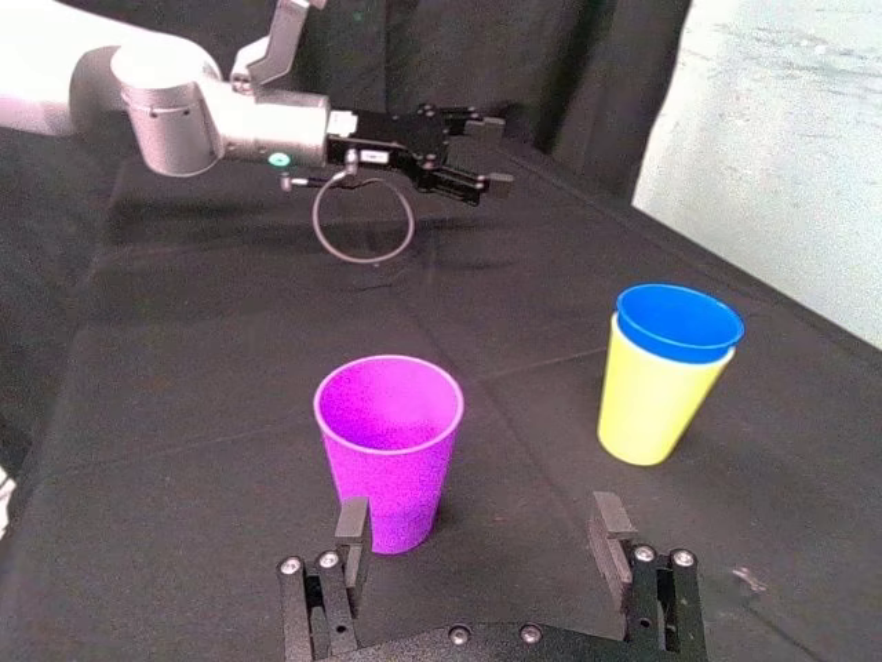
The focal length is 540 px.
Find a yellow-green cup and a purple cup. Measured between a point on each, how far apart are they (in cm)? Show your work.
Yellow-green cup: pixel (648, 392), depth: about 28.8 cm
Purple cup: pixel (387, 410), depth: about 27.6 cm
Difference in the image plane: about 13.7 cm
Depth difference = 28.8 - 27.6 = 1.2 cm
Distance = sqrt(difference in the image plane^2 + depth difference^2) = sqrt(13.7^2 + 1.2^2) = 13.8 cm
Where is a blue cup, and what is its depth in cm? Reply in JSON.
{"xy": [678, 323], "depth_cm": 31.8}
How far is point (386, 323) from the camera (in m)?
0.432
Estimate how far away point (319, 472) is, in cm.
30.4
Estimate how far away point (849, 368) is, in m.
0.418
